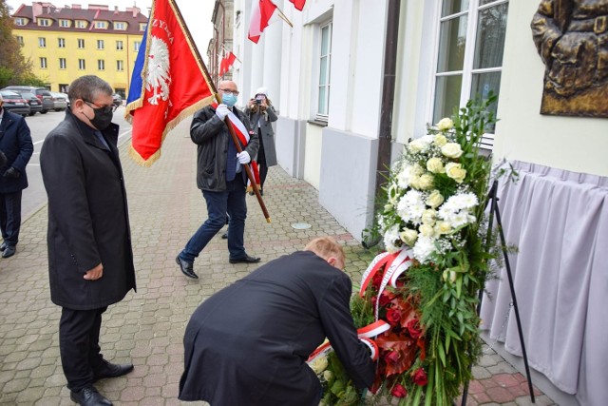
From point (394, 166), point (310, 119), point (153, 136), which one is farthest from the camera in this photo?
point (310, 119)

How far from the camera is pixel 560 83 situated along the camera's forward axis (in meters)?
2.95

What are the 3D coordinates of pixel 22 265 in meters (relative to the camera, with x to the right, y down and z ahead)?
(-3.30, 0.73, 5.64)

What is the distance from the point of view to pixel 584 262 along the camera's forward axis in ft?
9.20

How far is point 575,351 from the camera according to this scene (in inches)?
112

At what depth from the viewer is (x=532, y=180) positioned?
318cm

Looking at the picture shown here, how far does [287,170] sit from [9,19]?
45637mm

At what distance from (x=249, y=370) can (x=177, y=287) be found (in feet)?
10.7

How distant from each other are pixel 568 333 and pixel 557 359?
0.22 metres

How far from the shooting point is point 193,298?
15.5 feet

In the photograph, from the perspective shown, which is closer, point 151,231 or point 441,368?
point 441,368

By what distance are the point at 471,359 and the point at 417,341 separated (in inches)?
12.6

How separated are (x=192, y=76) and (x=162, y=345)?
7.88 feet

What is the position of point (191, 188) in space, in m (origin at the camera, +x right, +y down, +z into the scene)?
(-2.46, -0.31, 10.56)

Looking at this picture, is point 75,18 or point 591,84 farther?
point 75,18

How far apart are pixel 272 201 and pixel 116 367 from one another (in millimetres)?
5598

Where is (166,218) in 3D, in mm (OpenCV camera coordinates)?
(-2255, 250, 7926)

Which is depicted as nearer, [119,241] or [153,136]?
[119,241]

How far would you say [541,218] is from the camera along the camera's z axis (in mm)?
3115

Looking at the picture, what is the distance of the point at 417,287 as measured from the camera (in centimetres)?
224

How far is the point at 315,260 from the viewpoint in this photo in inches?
87.6

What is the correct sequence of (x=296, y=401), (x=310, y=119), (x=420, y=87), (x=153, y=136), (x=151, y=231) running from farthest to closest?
(x=310, y=119)
(x=151, y=231)
(x=420, y=87)
(x=153, y=136)
(x=296, y=401)

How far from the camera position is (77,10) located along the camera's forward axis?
77.0 m
